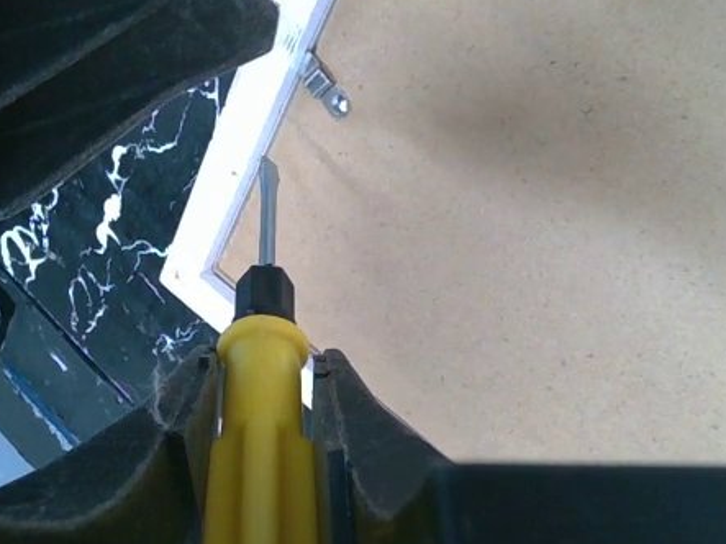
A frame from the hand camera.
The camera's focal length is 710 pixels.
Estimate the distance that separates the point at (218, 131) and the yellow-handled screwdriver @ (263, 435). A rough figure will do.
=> 131mm.
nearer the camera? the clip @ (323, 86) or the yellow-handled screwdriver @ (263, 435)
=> The yellow-handled screwdriver.
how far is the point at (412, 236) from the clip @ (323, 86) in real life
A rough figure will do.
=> 52mm.
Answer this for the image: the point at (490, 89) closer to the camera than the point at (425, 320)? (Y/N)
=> Y.
